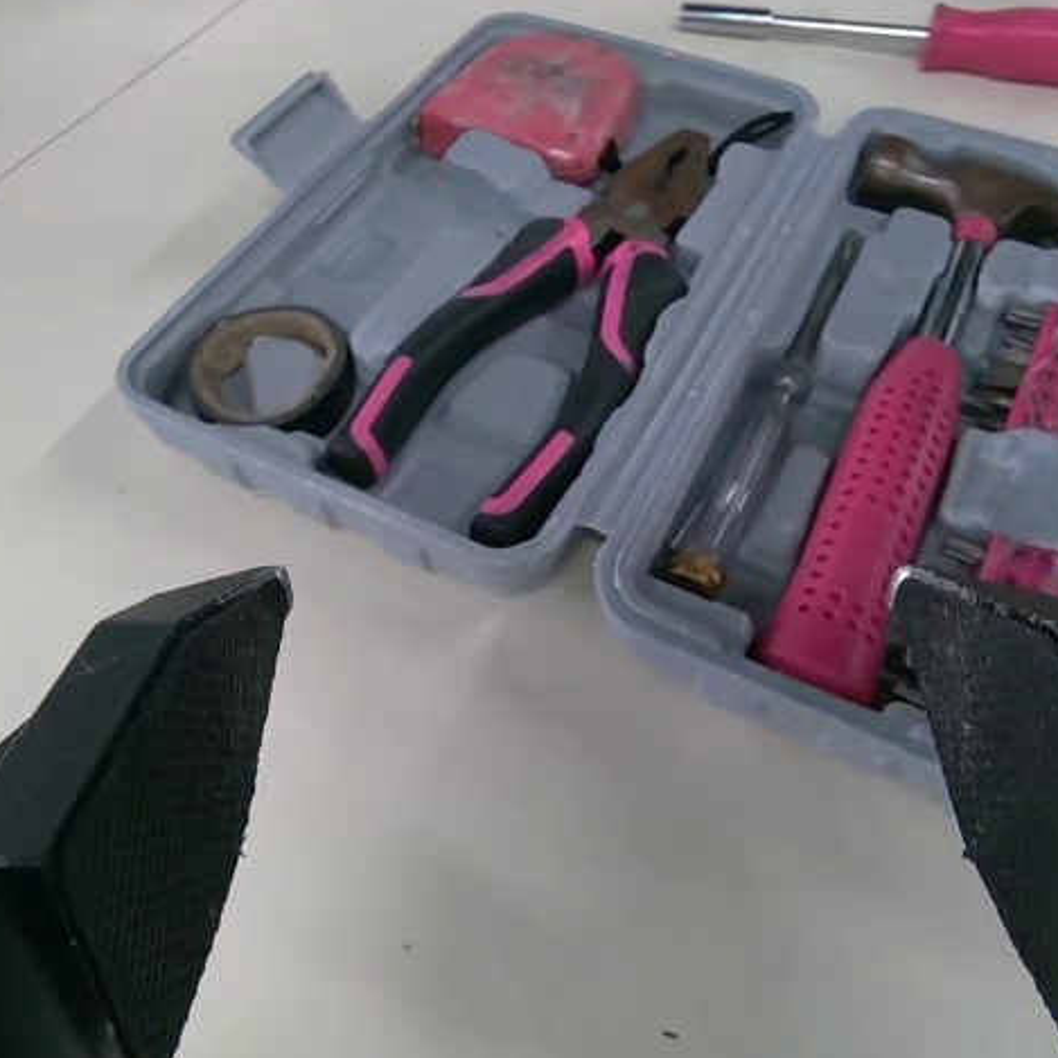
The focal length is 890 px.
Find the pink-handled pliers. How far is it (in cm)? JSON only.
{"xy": [616, 237], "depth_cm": 24.9}
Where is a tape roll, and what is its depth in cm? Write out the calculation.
Pixel: (222, 350)
Opposite edges: (189, 357), (353, 376)
Apparent size = √((353 − 189)² + (376 − 357)²) = 165 px
True size ≈ 4.3 cm
Depth = focal length × true size ÷ apparent size = 890 × 4.3 ÷ 165 = 23.2 cm
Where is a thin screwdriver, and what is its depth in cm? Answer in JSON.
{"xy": [1054, 46], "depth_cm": 30.3}
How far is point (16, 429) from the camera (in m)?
0.230
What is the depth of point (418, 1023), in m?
0.154
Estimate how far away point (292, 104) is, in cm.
25.3
